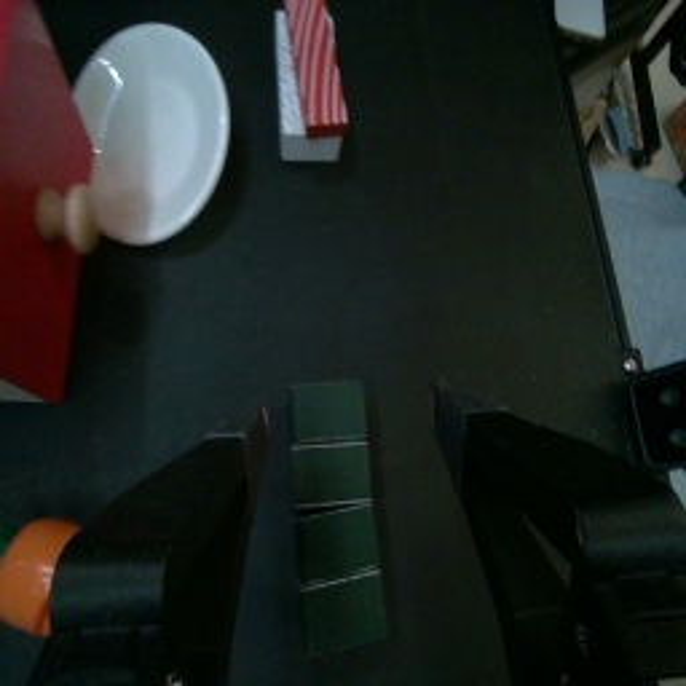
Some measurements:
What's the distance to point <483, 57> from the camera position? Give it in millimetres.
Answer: 306mm.
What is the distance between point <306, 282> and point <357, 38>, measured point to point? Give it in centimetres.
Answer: 14.3cm.
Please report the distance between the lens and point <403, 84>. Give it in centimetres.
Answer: 28.8cm.
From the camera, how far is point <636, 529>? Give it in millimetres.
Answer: 72mm.
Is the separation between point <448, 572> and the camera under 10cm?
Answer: No.
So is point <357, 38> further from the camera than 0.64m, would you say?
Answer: No.
